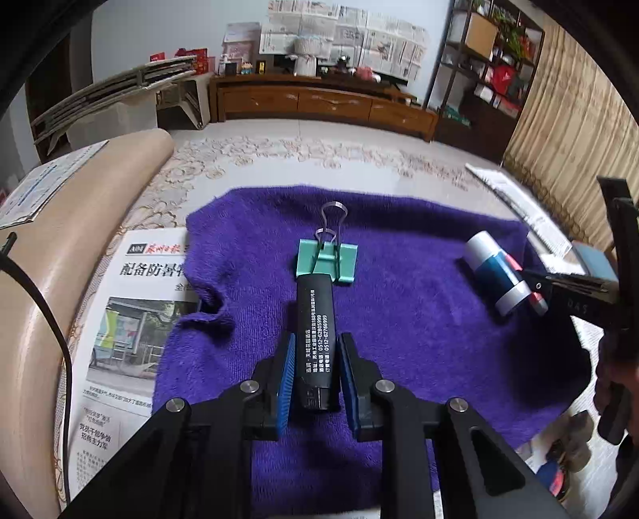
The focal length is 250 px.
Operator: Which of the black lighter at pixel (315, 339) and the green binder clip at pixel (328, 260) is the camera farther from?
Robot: the green binder clip
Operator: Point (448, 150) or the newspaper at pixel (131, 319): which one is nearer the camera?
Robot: the newspaper at pixel (131, 319)
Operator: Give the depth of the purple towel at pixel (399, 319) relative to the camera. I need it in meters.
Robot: about 0.16 m
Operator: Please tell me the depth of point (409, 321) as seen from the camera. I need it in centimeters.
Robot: about 16 cm
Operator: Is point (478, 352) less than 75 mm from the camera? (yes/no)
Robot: no
